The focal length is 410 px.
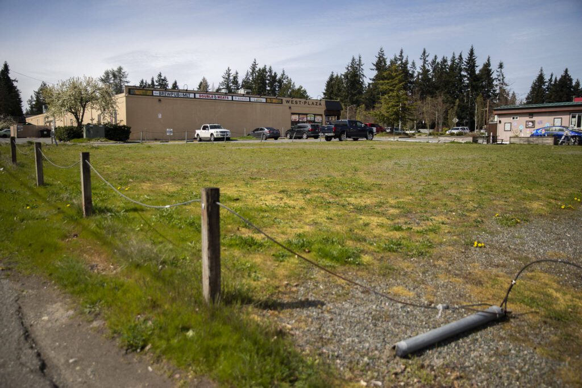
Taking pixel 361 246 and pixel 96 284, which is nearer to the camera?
pixel 96 284

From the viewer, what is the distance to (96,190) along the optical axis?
9.69 meters

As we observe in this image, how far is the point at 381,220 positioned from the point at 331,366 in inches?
192

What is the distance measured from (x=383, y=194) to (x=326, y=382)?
796cm

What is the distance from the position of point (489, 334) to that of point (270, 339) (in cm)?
214

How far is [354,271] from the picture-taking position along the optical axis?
5.41 m

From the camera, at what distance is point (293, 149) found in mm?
25406

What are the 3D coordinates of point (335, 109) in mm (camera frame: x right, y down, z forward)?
(7031, -13346, 64938)

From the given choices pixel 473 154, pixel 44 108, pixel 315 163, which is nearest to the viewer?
pixel 315 163

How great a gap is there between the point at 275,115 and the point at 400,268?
5347 centimetres

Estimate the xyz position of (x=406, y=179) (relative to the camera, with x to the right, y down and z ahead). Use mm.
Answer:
(3666, -453, 13125)

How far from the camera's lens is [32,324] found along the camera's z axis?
12.9 feet

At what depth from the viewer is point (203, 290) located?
13.5 feet

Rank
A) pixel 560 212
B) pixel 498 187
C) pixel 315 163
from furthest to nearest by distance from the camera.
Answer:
pixel 315 163 > pixel 498 187 > pixel 560 212

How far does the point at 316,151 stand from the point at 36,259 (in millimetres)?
19364

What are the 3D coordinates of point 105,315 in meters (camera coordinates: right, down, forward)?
(-1.80, 1.18, 3.99)

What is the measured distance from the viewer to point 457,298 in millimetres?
4734

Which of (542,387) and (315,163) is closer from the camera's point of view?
(542,387)

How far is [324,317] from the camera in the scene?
13.7 feet

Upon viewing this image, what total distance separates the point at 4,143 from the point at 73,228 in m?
28.9

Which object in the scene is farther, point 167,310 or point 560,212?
point 560,212

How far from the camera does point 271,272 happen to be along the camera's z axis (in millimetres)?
5219

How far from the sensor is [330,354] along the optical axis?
3535 millimetres
